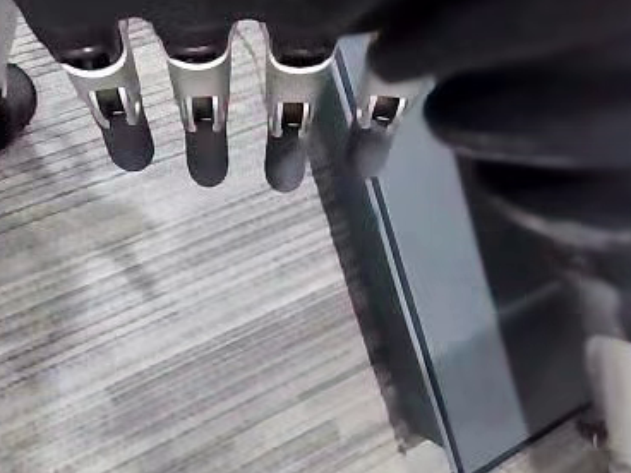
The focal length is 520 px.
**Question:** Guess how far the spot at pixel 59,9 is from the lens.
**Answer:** 84 millimetres.

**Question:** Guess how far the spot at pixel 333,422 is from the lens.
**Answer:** 683 millimetres.

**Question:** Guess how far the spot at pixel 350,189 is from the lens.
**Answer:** 606 millimetres.

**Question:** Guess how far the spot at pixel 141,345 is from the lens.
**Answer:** 583 millimetres.

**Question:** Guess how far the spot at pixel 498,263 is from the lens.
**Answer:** 597 millimetres.

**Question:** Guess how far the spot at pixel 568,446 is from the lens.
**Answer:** 844 millimetres.

